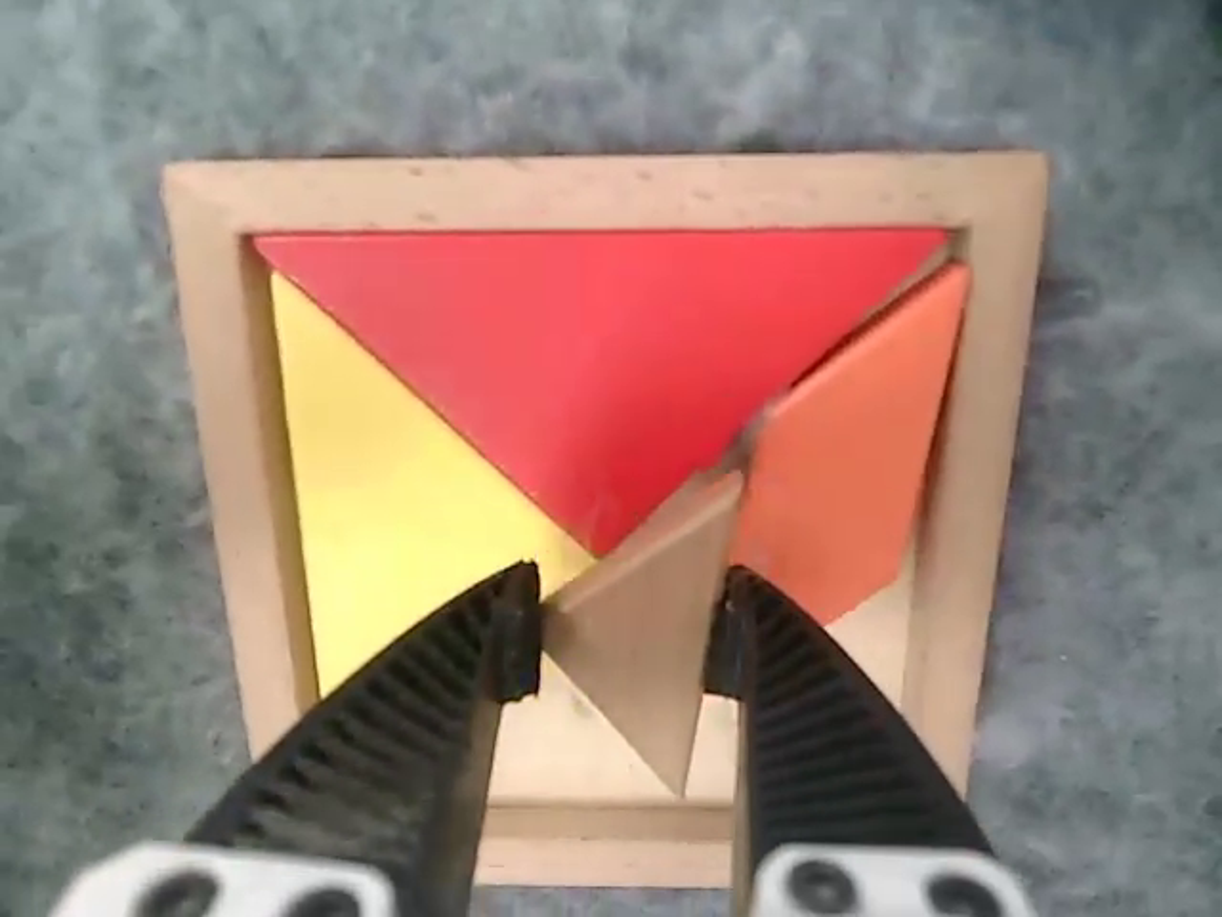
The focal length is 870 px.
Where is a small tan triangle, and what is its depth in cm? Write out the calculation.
Position in the image: (648, 660)
Endpoints: (544, 604), (708, 635)
Size in pixels = sqrt((708 - 544)**2 + (635 - 604)**2) = 167 px
Physical size ~ 2.4 cm
Distance from the camera = focal length * physical size / size in pixels = 870 * 2.4 / 167 = 12.5 cm
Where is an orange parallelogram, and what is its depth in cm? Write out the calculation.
Position in the image: (850, 461)
Endpoints: (762, 417), (928, 453)
Size in pixels = sqrt((928 - 762)**2 + (453 - 417)**2) = 170 px
Physical size ~ 2.6 cm
Distance from the camera = focal length * physical size / size in pixels = 870 * 2.6 / 170 = 13.3 cm
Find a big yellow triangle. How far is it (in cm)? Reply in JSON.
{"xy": [384, 518], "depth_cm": 15.0}
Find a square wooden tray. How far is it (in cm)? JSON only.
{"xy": [207, 440], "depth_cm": 14.3}
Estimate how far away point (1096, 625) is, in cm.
15.0
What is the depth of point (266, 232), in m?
0.131
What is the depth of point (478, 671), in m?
0.106
